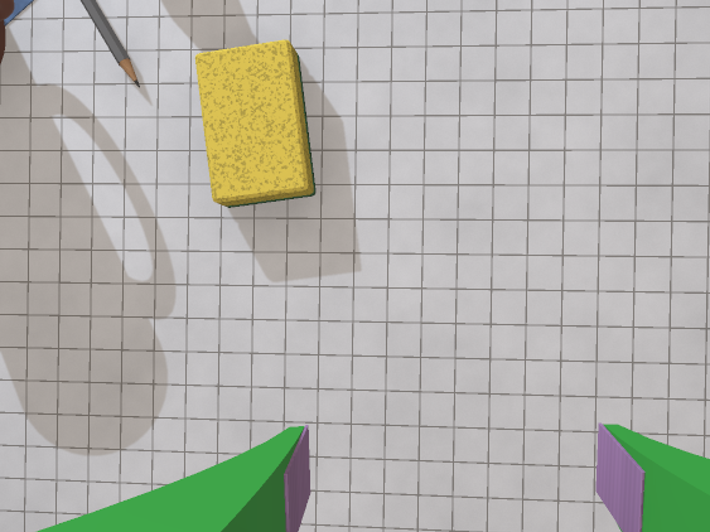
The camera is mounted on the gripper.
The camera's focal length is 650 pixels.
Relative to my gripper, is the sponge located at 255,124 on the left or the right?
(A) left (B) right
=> (A)
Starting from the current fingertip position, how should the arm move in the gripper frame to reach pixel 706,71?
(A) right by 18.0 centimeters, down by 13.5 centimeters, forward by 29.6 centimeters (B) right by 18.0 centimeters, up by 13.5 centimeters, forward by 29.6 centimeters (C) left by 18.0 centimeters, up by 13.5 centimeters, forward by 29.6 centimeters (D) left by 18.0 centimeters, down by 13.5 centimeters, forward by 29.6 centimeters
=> (B)
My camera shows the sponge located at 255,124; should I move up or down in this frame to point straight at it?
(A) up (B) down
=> (A)
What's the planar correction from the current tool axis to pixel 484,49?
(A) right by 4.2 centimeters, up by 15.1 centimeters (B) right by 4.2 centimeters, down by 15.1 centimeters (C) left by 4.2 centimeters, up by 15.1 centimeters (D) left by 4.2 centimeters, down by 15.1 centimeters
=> (A)
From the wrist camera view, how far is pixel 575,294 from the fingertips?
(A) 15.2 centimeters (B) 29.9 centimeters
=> (B)
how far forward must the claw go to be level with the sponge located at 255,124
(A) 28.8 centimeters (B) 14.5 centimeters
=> (A)
